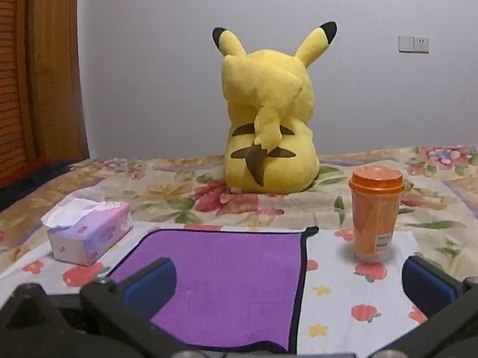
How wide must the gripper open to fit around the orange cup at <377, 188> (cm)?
6.5
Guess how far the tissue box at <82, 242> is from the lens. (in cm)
46.9
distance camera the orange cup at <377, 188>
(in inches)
18.1
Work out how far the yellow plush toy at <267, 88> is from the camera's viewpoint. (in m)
0.756
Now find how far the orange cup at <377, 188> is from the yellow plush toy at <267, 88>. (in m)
0.405
